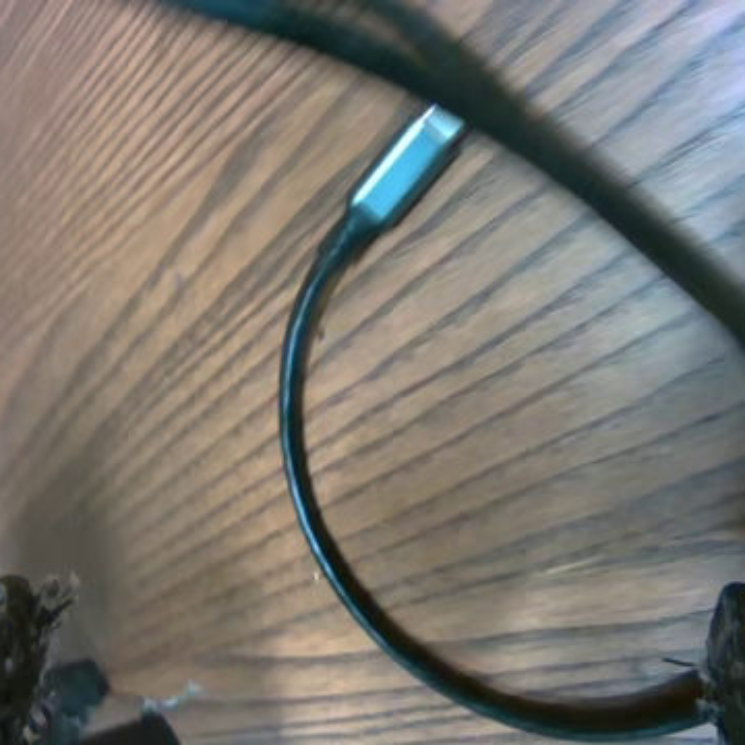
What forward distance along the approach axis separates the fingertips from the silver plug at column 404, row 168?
Looks like 6.8cm.

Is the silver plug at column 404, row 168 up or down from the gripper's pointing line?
Move up.

